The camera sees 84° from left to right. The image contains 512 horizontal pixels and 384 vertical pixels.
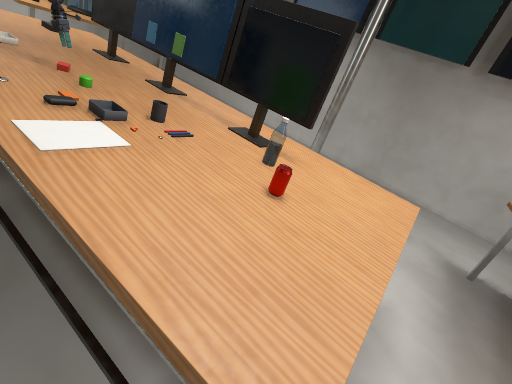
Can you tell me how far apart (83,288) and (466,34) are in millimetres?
4812

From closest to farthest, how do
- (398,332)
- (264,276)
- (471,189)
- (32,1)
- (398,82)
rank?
(264,276)
(398,332)
(32,1)
(471,189)
(398,82)

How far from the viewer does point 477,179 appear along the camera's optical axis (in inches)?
156.41

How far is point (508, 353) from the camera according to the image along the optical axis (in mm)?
1982

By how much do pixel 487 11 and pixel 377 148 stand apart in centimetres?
207.1

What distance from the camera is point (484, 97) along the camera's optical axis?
3.772m

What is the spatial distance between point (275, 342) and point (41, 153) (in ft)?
2.703

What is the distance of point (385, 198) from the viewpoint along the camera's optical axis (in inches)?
62.58

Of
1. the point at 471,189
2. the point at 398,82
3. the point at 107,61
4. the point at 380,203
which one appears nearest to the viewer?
the point at 380,203

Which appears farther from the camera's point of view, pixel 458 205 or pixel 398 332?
pixel 458 205

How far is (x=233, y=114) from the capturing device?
209.7 centimetres

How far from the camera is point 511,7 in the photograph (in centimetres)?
347.7

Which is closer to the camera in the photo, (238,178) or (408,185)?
(238,178)

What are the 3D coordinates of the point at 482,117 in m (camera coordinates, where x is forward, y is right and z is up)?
(3.820, 3.048, 1.003)

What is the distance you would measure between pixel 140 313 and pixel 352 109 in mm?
4869

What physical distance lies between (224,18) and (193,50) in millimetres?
298

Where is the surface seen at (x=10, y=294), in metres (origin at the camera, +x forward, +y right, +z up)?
(1.185, -1.025, -0.428)

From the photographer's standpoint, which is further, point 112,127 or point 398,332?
point 398,332

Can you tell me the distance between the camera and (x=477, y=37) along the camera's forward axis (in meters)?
3.541

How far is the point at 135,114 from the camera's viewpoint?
4.533ft

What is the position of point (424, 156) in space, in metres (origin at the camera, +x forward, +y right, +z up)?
(4.282, 2.542, 0.535)

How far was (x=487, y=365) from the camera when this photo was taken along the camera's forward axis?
1.804 m

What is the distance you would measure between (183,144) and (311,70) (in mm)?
738
